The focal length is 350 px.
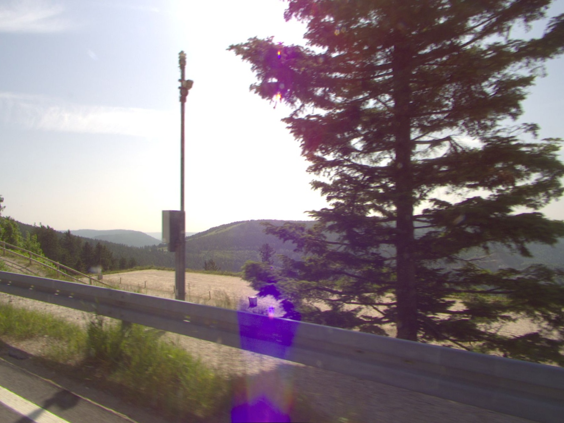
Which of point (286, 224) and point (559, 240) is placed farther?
point (286, 224)

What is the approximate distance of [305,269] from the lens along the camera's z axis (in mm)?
8427

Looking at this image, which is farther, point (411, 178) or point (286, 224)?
point (286, 224)

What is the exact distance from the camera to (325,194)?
9.65m

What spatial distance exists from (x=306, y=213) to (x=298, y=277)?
163 centimetres

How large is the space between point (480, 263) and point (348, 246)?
283cm

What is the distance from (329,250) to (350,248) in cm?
174

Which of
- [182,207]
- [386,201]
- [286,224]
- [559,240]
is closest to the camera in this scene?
[559,240]

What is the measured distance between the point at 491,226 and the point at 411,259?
78.9 inches

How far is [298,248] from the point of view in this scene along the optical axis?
8.06 metres

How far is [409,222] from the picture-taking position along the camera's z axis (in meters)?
6.66

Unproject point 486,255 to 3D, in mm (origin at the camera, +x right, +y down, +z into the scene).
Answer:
(4903, 1012, 8474)

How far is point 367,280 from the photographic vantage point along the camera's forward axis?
805 centimetres

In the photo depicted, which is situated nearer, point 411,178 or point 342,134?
point 342,134

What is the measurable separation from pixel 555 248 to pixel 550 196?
2933 millimetres

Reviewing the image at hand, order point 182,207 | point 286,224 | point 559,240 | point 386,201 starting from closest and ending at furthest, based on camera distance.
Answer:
point 559,240, point 386,201, point 182,207, point 286,224

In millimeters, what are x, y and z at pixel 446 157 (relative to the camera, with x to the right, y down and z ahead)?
(3465, -1100, 7471)

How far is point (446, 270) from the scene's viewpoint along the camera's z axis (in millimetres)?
7398

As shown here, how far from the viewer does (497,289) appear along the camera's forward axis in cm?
606

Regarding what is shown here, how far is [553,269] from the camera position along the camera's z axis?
20.4 feet

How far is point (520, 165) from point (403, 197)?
5.37 feet

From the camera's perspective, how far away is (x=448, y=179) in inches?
283

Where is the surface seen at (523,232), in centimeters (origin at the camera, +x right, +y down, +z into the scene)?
(320, 27, 470)
